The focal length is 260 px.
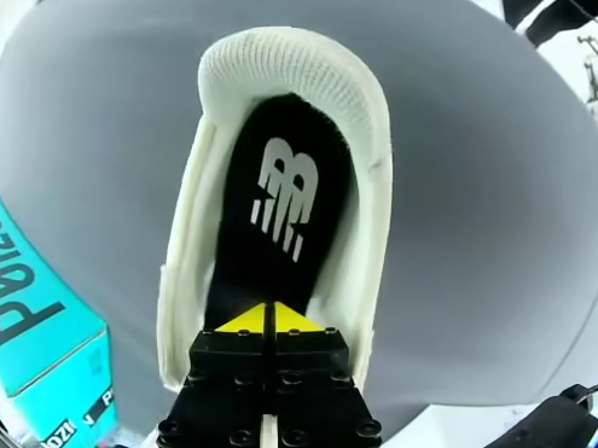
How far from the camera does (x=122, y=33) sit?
145 millimetres

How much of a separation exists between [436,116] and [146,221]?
0.227m

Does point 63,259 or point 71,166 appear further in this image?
point 63,259

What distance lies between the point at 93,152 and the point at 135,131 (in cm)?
5.8

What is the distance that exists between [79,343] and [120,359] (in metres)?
0.069

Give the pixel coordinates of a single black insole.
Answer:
(278, 203)

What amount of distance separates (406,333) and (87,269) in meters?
0.303

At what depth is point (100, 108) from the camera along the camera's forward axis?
0.161 metres

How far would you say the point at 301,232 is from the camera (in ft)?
0.434

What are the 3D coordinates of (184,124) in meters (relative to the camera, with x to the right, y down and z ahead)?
(-0.081, -0.070, 0.158)

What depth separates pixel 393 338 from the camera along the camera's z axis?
175 mm

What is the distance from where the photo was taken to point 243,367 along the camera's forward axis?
0.074 metres

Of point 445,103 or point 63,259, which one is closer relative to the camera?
point 445,103

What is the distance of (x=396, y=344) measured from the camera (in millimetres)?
176

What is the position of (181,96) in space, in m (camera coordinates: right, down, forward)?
(-0.084, -0.093, 0.154)

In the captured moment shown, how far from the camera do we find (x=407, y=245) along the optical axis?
0.161 metres

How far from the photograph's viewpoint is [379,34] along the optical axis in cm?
13.5
